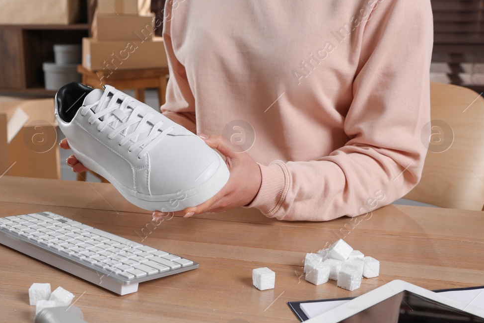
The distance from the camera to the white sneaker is 91.2 cm.
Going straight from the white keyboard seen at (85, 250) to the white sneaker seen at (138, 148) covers 14.0 cm.
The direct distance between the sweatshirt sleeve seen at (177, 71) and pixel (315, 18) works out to 30.8 cm.
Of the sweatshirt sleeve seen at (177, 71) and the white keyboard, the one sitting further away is the sweatshirt sleeve.
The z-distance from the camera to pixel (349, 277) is 84.2 cm.
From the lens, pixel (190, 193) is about 88.8 cm away.
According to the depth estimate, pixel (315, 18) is 114.0 cm from the camera.
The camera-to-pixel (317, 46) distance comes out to 114.7 cm.
